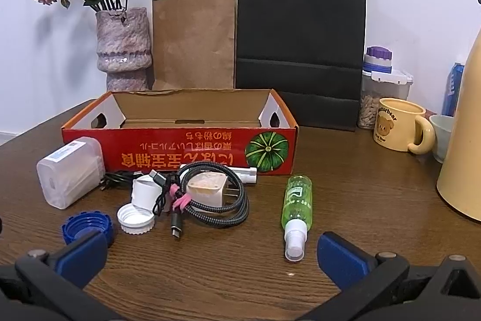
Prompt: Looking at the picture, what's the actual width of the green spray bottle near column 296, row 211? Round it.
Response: 3 centimeters.

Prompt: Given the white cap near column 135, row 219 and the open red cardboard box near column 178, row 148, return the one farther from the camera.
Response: The open red cardboard box.

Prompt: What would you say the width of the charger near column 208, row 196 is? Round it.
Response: 4 centimeters.

